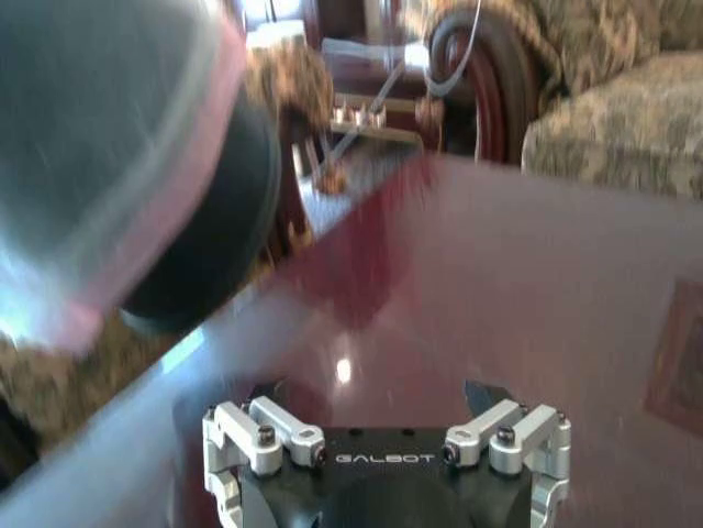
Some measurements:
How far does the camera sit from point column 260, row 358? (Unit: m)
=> 0.41 metres
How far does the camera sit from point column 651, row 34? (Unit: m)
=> 1.15 metres
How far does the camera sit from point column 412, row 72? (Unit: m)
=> 1.28 metres
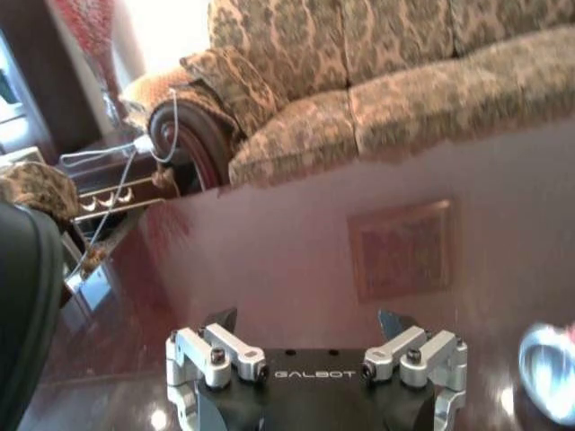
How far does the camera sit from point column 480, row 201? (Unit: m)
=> 0.50 metres
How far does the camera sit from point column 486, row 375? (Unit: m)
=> 0.29 metres
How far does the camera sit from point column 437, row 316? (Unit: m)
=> 0.35 metres
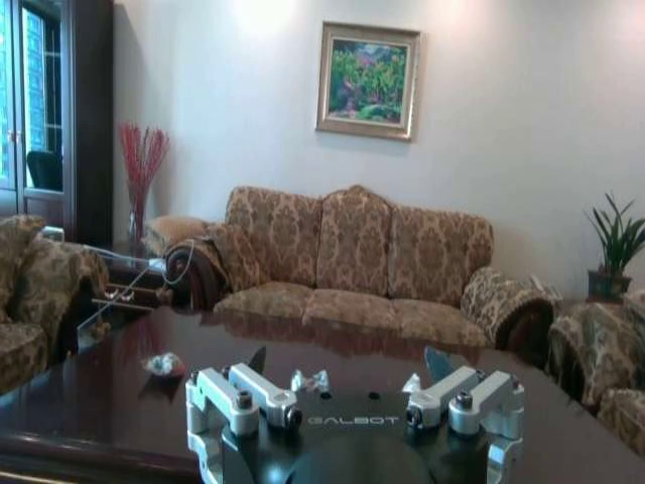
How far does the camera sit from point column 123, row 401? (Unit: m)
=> 0.86 metres
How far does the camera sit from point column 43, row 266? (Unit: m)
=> 1.46 metres
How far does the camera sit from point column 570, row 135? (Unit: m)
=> 2.61 metres
